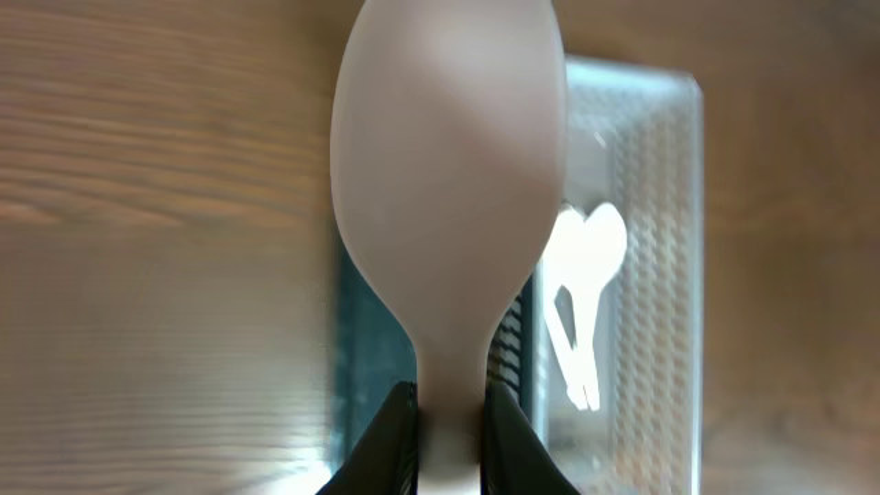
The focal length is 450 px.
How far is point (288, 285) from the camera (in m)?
0.334
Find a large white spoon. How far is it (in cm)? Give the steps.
Location: (447, 138)
Edges: (347, 246), (543, 246)
Apparent size = 543 - 347 = 196 px
Real size ~ 4.0 cm
Distance from the camera = focal length * real size / apparent size = 450 * 4.0 / 196 = 9.2 cm
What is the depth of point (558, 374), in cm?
38.1
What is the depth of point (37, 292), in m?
0.294
